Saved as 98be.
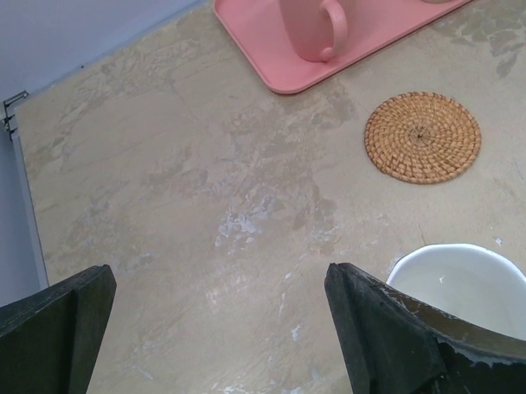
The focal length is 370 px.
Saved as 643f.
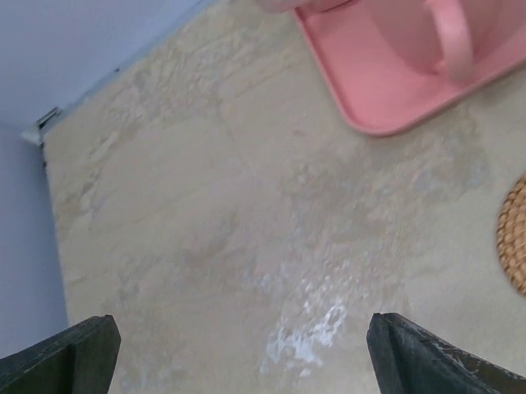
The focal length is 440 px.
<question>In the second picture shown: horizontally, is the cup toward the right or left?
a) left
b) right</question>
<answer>b) right</answer>
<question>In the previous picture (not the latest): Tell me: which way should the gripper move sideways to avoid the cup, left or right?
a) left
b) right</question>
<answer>a) left</answer>
